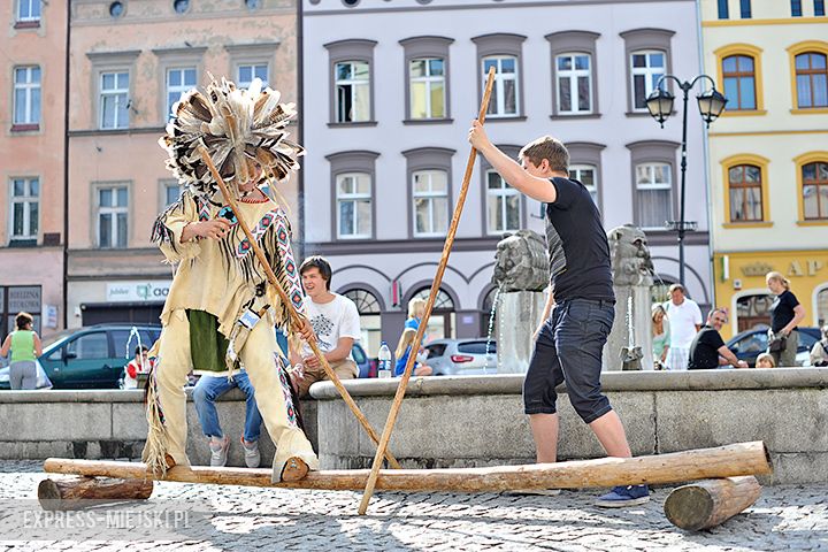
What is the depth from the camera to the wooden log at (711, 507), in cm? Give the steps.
Edges: (664, 513), (761, 487)
Actual size across the view ≈ 41.1 cm
Apparent size = √((761 − 664)² + (513 − 487)²) = 100 px
Focal length ≈ 1070 px
Distance from the camera = focal length × actual size ÷ apparent size = 1070 × 41.1 ÷ 100 = 439.8 cm
